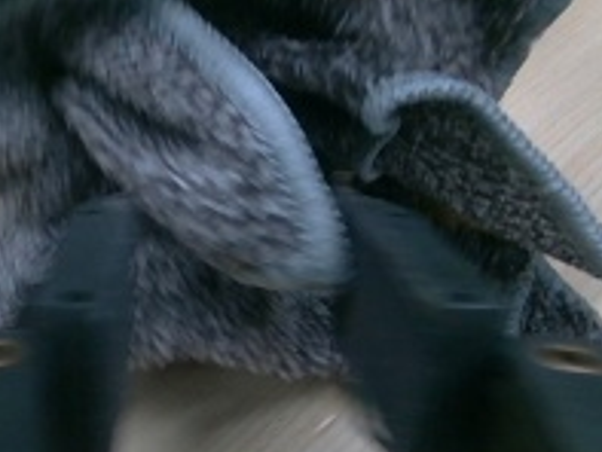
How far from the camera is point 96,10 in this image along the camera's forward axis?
0.088 metres

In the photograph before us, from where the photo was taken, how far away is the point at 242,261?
93 millimetres

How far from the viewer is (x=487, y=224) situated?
117 millimetres

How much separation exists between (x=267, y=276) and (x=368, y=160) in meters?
0.026

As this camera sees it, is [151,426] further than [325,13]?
Yes

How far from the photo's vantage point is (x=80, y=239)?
0.277 feet

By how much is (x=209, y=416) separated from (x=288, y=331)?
0.040 m

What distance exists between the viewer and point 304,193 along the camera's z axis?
3.56 inches

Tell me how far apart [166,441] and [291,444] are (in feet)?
0.089

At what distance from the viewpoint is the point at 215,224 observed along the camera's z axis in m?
0.091

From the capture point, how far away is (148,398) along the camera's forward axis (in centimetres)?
14.6

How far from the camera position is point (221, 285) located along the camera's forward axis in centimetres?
11.3

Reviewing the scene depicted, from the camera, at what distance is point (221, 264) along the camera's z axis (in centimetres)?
9.6

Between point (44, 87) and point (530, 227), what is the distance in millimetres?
78

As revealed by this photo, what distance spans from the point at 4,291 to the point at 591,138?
168mm

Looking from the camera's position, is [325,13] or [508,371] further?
[325,13]

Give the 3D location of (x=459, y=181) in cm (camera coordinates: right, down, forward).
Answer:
(2.4, -0.7, 10.8)

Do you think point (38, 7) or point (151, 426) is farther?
point (151, 426)

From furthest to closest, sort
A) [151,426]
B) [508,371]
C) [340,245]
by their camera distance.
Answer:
[151,426], [340,245], [508,371]

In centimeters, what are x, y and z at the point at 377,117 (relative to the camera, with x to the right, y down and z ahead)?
(1.0, -1.5, 9.6)

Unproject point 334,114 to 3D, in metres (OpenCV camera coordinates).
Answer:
(0.005, -0.017, 0.102)

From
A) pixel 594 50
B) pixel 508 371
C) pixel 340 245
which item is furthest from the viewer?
pixel 594 50

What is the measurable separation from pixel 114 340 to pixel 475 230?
0.078 m
